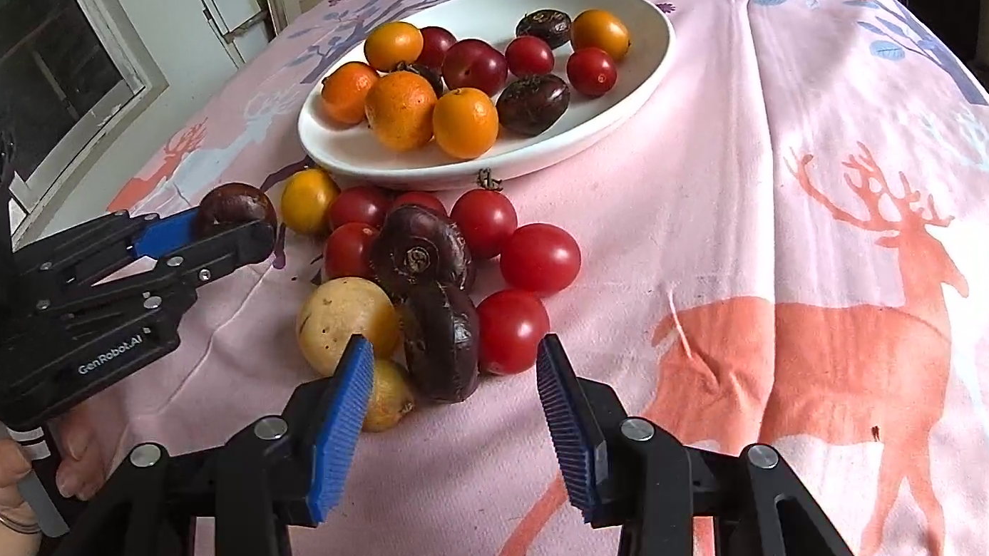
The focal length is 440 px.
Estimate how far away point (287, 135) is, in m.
0.355
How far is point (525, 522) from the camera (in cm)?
11.4
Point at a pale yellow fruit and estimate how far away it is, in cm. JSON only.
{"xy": [347, 323], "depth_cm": 15.9}
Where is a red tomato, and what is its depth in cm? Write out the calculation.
Pixel: (511, 331)
Opposite edges: (512, 288), (515, 373)
Apparent span = √((515 − 512)² + (373 − 288)²) = 85 px
True span ≈ 3.0 cm
Depth = focal length × true span / apparent span = 440 × 3.0 / 85 = 15.5 cm
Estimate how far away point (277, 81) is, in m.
0.466
